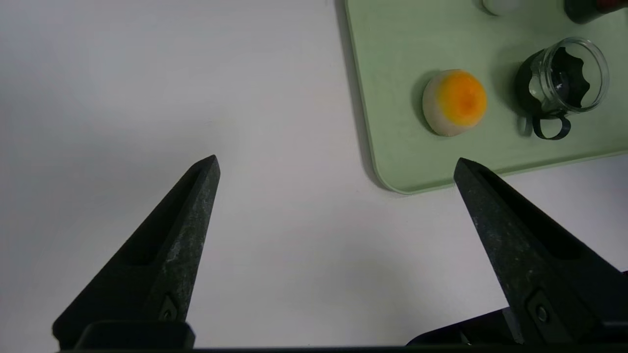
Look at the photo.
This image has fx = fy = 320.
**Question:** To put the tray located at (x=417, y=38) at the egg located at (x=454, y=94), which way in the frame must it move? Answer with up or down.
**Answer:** down

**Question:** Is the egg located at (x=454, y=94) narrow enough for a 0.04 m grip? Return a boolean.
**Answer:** false

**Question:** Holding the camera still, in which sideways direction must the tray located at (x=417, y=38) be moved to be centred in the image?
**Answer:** left

